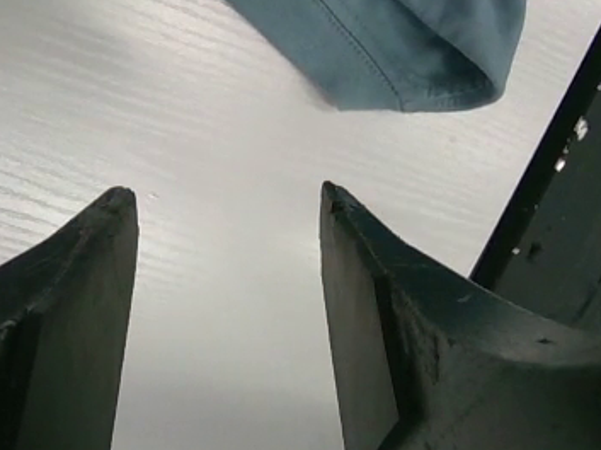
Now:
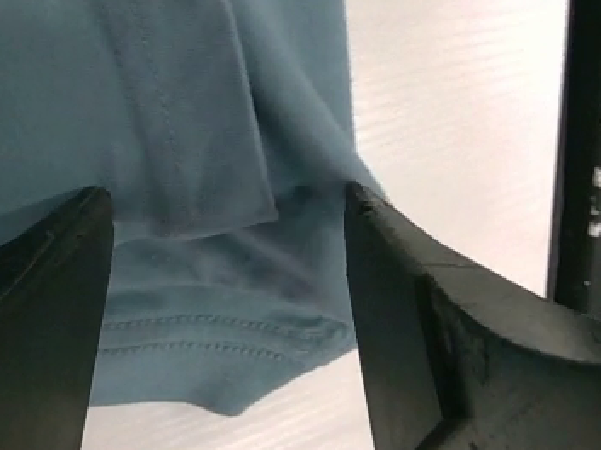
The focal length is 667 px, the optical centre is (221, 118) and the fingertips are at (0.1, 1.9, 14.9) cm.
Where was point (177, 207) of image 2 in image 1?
out of view
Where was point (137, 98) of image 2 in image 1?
out of view
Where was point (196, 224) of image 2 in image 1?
out of view
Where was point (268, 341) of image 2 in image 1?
[386, 66]
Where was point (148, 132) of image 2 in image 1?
out of view
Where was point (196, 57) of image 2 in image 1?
out of view
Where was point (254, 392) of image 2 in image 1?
[358, 99]
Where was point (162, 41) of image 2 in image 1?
out of view
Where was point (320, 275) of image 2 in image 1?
[462, 17]
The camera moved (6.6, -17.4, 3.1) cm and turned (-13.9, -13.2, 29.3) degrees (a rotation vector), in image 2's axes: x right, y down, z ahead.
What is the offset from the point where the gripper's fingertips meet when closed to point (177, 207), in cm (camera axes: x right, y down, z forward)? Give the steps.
Match in image 1: out of view, so can't triangulate
Estimated depth ~ 15.0 cm
Right of the camera = (x - centre x) * depth / focal length = (177 - 221) * 15.0 / 667 = -1.0 cm
Down from the camera = (y - centre y) * depth / focal length = (207 - 118) * 15.0 / 667 = 2.0 cm
From the fingertips = (right, down, depth) - fingertips = (-1.0, 2.0, 15.0) - (0.1, 1.9, 14.9) = (-1.1, 0.1, 0.1) cm
Would the fingertips close on that exact spot? yes
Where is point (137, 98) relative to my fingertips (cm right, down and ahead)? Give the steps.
Match in image 1: out of view, so can't triangulate
Estimated depth ~ 14.0 cm
Right of the camera = (x - centre x) * depth / focal length = (137 - 221) * 14.0 / 667 = -1.8 cm
Down from the camera = (y - centre y) * depth / focal length = (98 - 118) * 14.0 / 667 = -0.4 cm
From the fingertips = (right, down, depth) - fingertips = (-1.8, -0.4, 14.0) - (0.1, 1.9, 14.9) = (-1.9, -2.3, -0.9) cm
Would the fingertips close on that exact spot? no
